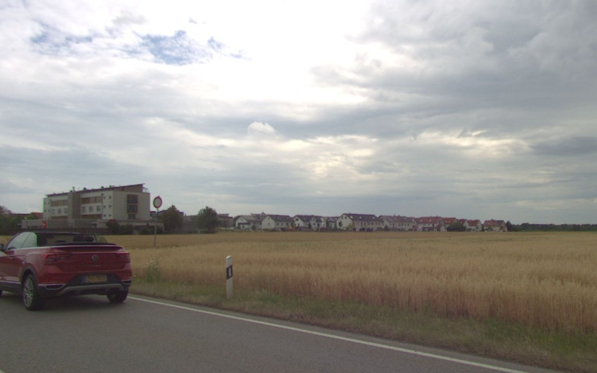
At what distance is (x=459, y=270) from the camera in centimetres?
961

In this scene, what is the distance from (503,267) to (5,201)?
38.0 metres

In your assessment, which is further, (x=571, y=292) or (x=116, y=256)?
(x=116, y=256)

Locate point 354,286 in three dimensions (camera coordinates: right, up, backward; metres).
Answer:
(1.14, -1.97, -9.62)

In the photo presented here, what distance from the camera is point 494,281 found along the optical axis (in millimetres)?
8163

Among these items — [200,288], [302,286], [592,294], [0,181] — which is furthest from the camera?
[0,181]

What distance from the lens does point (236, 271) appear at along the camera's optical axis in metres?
12.6

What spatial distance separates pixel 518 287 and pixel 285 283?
17.6ft

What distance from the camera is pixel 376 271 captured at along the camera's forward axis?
35.7 ft

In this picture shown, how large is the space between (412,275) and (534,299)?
3.24 metres

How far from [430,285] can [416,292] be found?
0.59m

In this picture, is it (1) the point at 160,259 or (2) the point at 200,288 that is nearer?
(1) the point at 160,259

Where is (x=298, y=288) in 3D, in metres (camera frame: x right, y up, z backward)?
(0.01, -2.18, -10.60)

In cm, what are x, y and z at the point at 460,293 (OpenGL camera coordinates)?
(267, -171, -770)

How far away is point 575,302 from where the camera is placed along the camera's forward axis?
21.3ft

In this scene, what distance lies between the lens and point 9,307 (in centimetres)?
980

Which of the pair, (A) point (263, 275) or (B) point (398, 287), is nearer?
(B) point (398, 287)

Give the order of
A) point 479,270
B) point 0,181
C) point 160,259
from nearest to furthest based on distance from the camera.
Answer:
point 160,259 < point 479,270 < point 0,181

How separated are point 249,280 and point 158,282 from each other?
367 cm

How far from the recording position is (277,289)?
11.3m

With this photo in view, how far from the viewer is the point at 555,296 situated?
6.74m

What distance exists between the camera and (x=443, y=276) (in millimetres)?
9671

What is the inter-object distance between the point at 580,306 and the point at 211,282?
905cm
